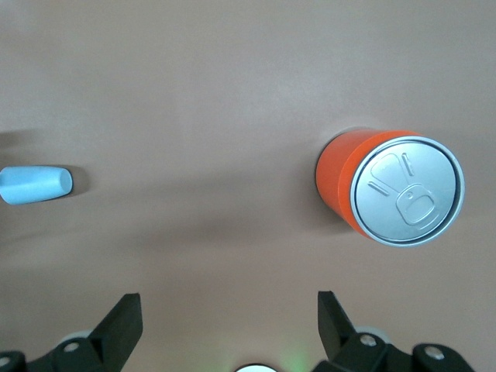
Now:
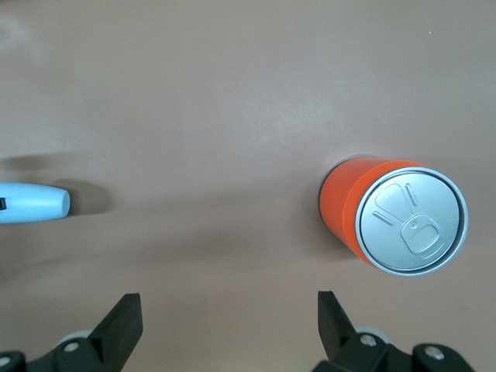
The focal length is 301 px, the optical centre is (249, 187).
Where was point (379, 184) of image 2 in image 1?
[375, 154]
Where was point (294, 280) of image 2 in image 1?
[290, 254]
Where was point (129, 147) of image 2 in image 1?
[121, 120]
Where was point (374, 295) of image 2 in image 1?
[370, 268]
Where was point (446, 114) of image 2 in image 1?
[447, 84]
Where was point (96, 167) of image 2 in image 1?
[89, 141]
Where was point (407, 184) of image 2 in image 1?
[403, 154]
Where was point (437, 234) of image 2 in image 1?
[433, 204]
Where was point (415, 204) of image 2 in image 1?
[411, 175]
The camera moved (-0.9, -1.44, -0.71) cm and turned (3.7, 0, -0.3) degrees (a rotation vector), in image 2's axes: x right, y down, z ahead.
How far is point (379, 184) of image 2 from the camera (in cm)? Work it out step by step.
Match in image 1: (375, 154)
Lens distortion: small
Without the rotation = (375, 154) rotated by (-3.7, 0, 0.3) degrees = (375, 174)
Parallax in y = 174 − 184 = -10 px
Pixels from centre = 174 − 187 = -13 px
Depth = (focal length × move down − pixels from centre × move ahead) / parallax = (301 × (-1.44) − (-13) × (-0.71)) / (-10) = (-433.44 − 9.23) / (-10) = -442.67 / (-10) = 44.3 cm
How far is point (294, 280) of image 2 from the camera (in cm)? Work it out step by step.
Match in image 1: (290, 254)
Lens distortion: small
Without the rotation = (290, 254) rotated by (-3.7, 0, 0.3) degrees = (290, 275)
Parallax in y = 275 − 280 = -5 px, too small to triangulate
Depth by eye ≈ 66.5 cm
